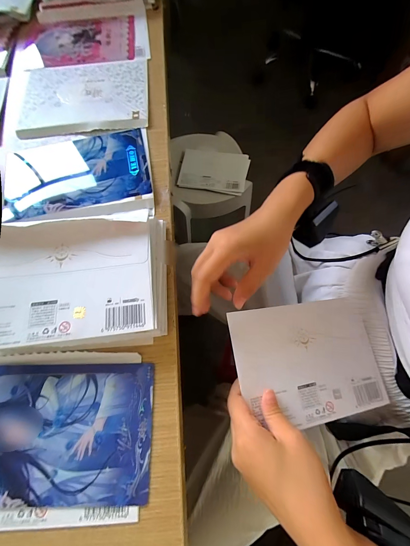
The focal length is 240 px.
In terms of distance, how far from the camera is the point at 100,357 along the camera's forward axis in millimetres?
233

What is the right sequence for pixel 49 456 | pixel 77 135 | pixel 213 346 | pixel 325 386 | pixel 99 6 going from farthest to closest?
1. pixel 213 346
2. pixel 99 6
3. pixel 77 135
4. pixel 325 386
5. pixel 49 456

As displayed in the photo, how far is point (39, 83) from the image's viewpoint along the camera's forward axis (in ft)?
1.174

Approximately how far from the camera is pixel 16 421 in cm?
21.8

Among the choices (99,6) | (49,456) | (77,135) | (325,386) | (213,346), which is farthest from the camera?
(213,346)

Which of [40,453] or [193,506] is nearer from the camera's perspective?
[40,453]

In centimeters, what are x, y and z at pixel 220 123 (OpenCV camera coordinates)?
(10.1, -95.9, 156.0)

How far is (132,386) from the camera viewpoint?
225 millimetres

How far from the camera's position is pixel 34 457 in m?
0.209

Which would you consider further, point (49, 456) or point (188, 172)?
point (188, 172)

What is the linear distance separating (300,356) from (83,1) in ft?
2.054

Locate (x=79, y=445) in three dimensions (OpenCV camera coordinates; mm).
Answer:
(-108, 150, 210)

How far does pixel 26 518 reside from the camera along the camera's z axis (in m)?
0.198

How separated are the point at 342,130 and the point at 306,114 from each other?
4.814 feet

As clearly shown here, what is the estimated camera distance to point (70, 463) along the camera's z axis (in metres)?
0.207

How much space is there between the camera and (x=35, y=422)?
217 millimetres

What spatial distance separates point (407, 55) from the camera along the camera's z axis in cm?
106.2

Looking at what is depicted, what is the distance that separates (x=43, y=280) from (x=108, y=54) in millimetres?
369

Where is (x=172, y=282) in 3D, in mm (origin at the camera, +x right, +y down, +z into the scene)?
(-35, 10, 261)

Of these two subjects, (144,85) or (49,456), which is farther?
(144,85)

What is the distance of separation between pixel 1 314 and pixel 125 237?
131 mm

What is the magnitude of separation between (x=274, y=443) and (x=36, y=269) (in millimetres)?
266

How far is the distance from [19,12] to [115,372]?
1.867 feet
